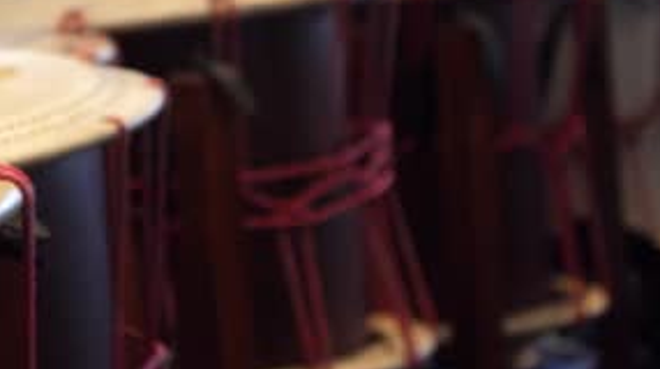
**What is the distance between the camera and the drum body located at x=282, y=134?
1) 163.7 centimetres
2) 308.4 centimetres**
2

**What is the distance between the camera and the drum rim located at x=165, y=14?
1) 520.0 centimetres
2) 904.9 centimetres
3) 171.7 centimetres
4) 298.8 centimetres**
4

